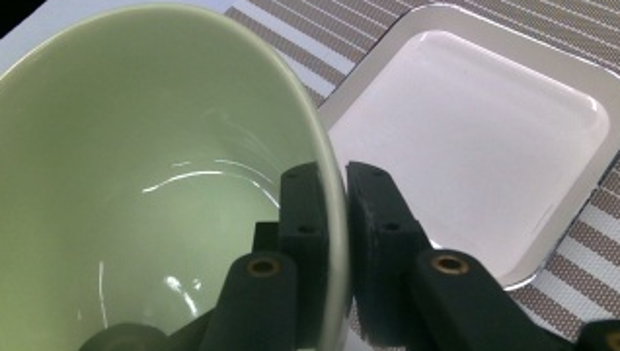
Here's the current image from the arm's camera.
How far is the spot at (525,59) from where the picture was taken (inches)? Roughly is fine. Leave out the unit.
11
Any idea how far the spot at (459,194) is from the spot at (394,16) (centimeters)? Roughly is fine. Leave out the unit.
14
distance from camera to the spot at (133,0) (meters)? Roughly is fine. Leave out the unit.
0.38
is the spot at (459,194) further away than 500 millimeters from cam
no
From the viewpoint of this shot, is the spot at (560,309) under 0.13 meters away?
no
